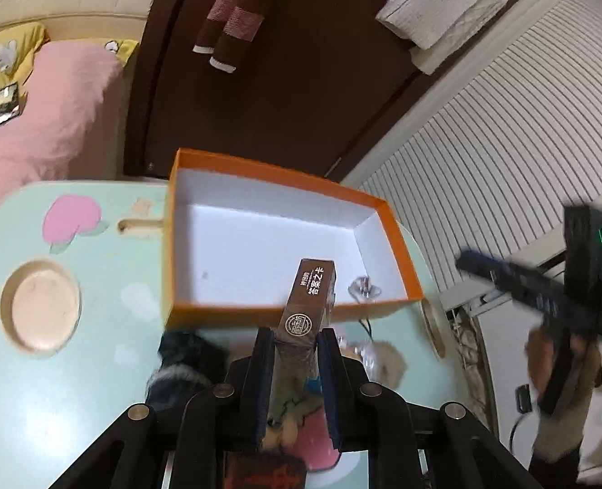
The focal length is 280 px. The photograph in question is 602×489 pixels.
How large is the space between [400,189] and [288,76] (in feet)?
1.600

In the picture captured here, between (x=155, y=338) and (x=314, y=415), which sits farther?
(x=314, y=415)

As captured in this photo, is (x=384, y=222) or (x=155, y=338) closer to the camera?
(x=155, y=338)

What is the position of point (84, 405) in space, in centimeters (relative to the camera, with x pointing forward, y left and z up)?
(12.4, 15.0, -10.8)

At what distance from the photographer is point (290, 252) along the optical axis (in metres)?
0.292

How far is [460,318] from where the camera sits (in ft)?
2.091

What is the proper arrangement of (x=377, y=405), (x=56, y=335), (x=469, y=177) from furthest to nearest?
1. (x=469, y=177)
2. (x=56, y=335)
3. (x=377, y=405)

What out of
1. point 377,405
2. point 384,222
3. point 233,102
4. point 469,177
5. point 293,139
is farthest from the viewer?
point 293,139

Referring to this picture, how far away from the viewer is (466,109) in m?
0.641

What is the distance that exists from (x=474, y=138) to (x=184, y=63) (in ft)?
2.626

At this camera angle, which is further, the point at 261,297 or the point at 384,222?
the point at 384,222

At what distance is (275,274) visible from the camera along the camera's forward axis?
0.268 metres

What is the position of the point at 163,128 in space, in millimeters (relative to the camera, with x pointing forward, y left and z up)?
(745, 424, 373)

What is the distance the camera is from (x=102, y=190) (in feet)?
0.709

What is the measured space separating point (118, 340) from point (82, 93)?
1.653 feet

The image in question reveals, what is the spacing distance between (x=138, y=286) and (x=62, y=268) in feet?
0.235

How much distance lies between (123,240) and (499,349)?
0.760 m

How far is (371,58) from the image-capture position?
0.640m

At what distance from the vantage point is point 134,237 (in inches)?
8.39

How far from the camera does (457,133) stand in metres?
0.671

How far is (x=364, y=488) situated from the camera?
18.6cm

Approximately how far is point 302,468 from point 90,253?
24.0cm

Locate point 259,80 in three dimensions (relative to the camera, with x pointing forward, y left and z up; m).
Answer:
(0.676, 0.111, 0.459)
